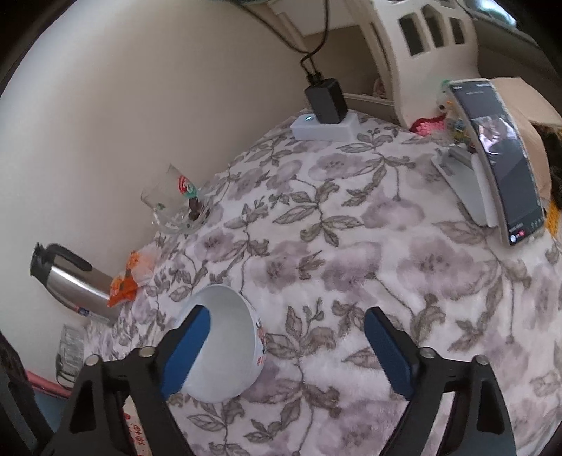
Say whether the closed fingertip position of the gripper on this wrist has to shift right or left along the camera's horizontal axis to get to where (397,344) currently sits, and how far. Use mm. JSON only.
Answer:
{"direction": "right", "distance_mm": 43}

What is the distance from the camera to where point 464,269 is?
0.469 ft

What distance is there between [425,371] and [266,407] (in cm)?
17.4

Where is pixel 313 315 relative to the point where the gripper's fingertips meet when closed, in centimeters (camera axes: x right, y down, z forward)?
(2.6, 2.8, 6.7)

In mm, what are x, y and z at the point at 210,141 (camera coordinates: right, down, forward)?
(-166, -236, 422)

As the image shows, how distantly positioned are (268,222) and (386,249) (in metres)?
0.154

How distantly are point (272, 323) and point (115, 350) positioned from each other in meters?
0.428

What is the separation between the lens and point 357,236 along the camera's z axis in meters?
0.214

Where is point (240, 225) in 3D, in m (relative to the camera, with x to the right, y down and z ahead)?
(-0.064, -0.031, 0.305)

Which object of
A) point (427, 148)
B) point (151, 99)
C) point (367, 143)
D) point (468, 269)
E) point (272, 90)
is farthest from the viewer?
point (272, 90)

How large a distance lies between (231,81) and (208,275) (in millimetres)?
399

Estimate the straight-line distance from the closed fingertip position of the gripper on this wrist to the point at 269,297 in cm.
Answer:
10.2

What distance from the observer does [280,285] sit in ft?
0.751

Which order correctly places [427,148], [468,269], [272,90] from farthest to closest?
[272,90] > [427,148] > [468,269]

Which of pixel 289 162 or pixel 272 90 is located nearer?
pixel 289 162

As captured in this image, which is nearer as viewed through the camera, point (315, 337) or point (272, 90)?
point (315, 337)

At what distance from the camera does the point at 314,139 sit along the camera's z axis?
1.085ft

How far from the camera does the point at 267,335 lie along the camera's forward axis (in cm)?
20.8

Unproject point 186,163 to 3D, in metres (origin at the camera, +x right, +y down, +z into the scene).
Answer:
(-0.222, -0.191, 0.426)

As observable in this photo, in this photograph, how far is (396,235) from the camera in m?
0.193

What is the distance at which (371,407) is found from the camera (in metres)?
0.130

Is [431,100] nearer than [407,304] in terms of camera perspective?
No

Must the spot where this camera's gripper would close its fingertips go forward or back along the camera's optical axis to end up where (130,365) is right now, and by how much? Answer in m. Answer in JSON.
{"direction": "back", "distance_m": 0.073}

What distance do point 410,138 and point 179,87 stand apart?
1.442 ft

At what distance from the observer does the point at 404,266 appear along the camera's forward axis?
175 mm

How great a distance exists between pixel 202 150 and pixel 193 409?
1.590ft

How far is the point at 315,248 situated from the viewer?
231 mm
